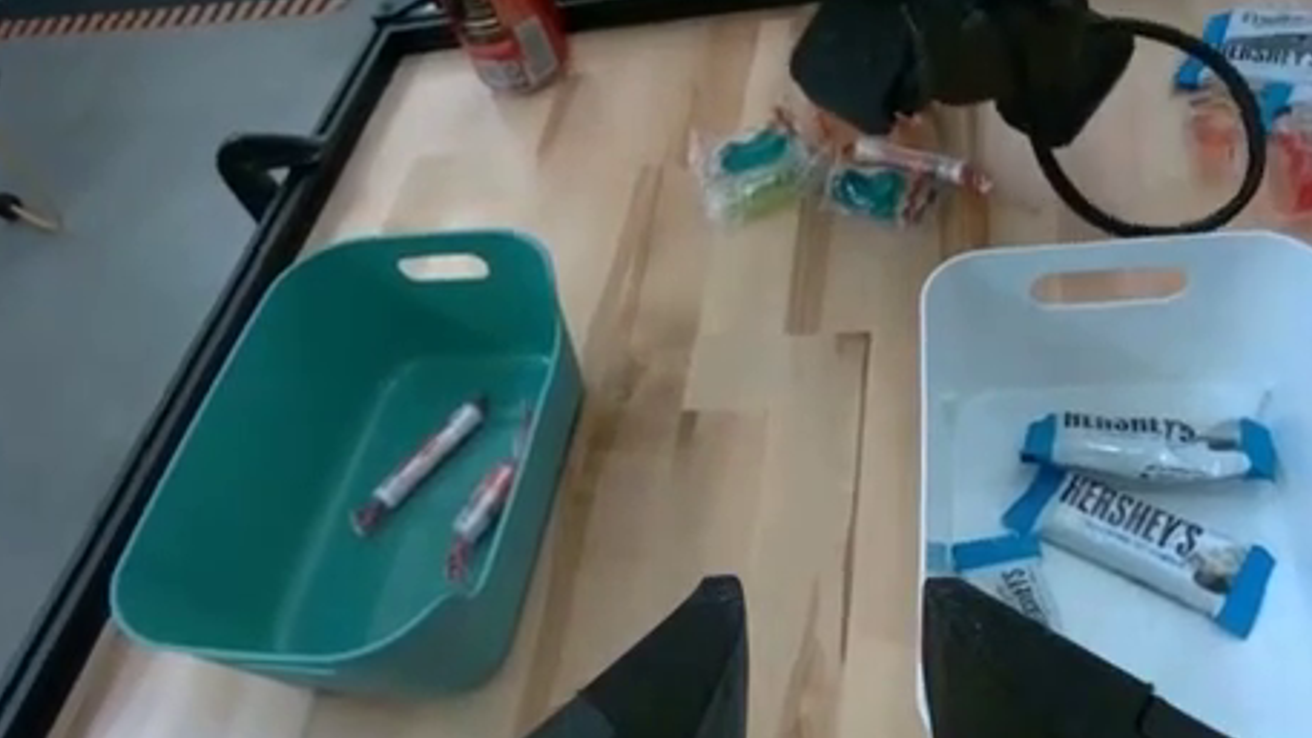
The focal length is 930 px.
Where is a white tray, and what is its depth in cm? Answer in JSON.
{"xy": [1207, 354], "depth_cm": 37.0}
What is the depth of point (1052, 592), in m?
0.35
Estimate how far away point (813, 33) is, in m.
0.40
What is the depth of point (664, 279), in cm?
49.5
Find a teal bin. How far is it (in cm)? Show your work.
Pixel: (256, 587)
Edge pixels: (206, 403), (551, 501)
Size in the image = √((551 - 206)² + (501 - 403)²) = 359 px
True size ≈ 15.4 cm
Distance = focal length × true size / size in the image = 930 × 15.4 / 359 = 39.9 cm
